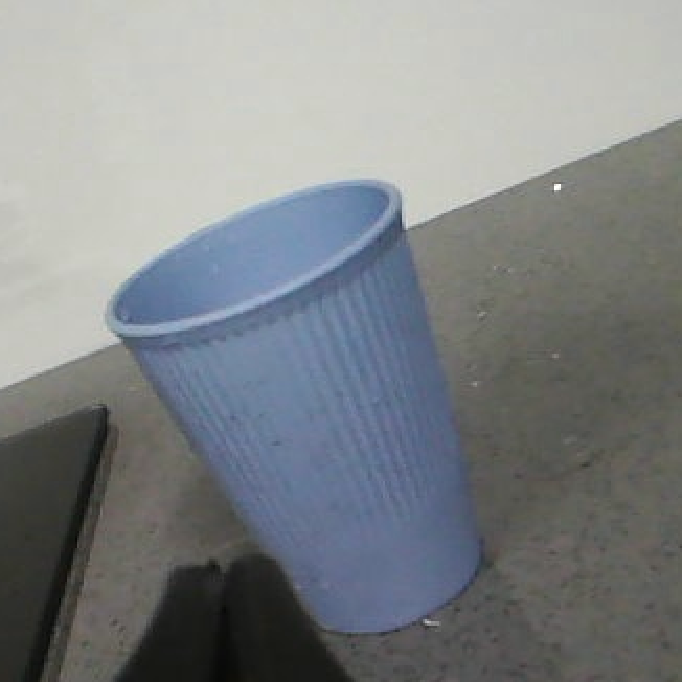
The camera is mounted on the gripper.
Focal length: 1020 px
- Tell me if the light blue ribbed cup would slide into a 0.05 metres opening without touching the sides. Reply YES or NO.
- NO.
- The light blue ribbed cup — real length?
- 0.121 metres.
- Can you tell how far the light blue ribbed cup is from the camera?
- 0.228 metres.
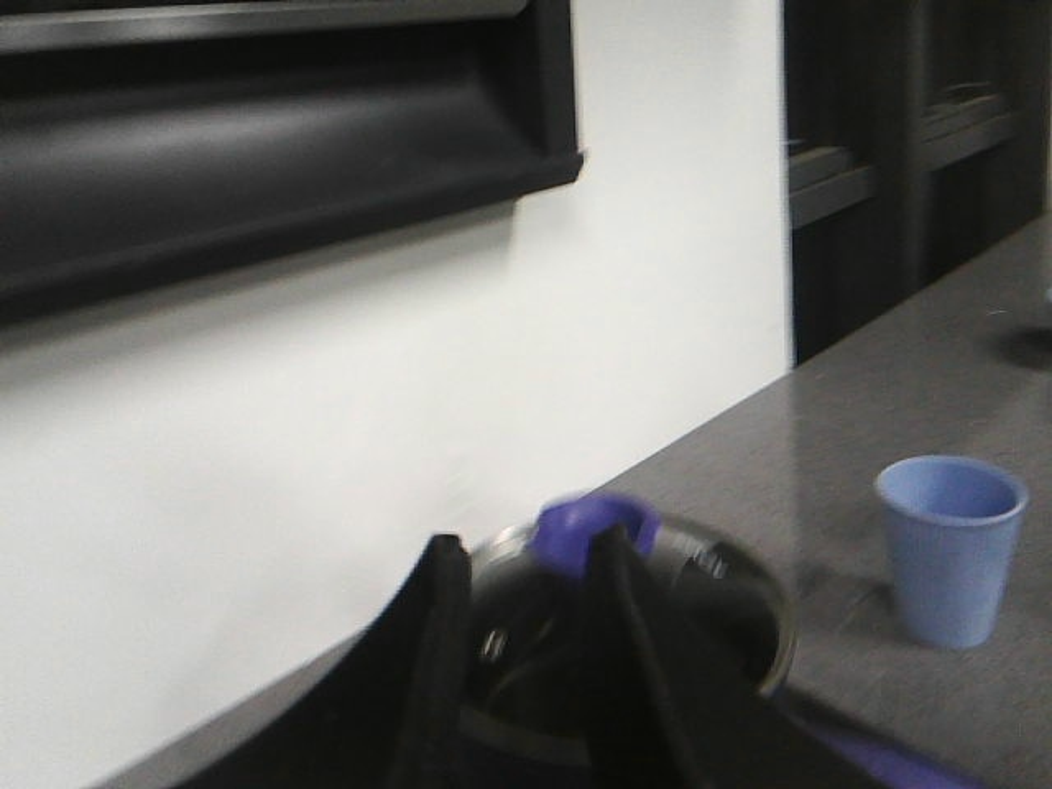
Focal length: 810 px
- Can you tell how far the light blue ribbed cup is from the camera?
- 0.487 metres.
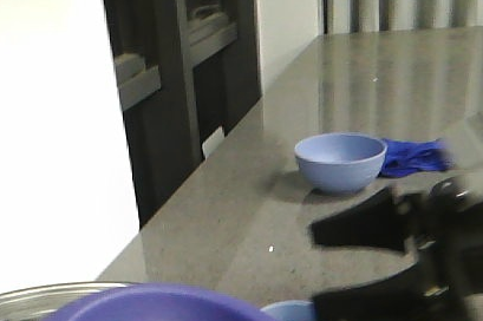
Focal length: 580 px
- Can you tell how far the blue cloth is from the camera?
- 1.029 metres.
